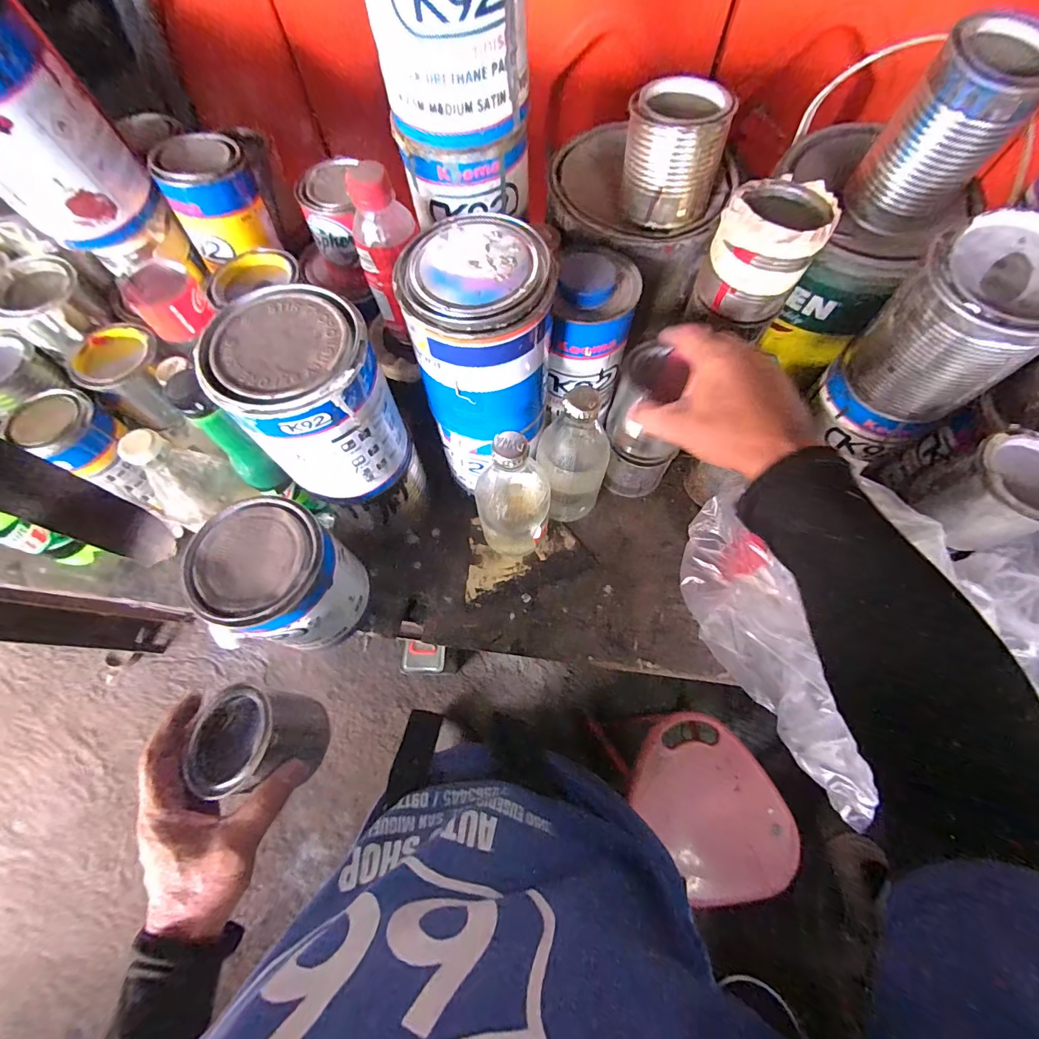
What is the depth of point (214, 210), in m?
0.358
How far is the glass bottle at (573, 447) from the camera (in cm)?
40.6
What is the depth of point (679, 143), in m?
0.314
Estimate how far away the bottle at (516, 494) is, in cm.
40.5
